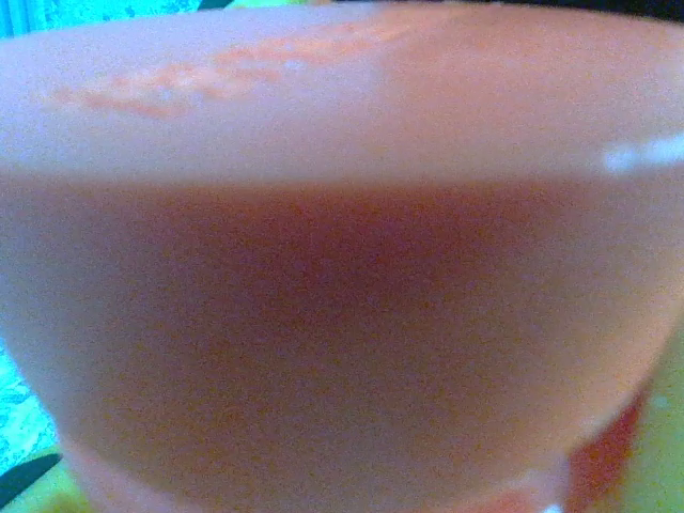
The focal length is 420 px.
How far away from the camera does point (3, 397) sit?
0.361m

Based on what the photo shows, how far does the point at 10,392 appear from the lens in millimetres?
364
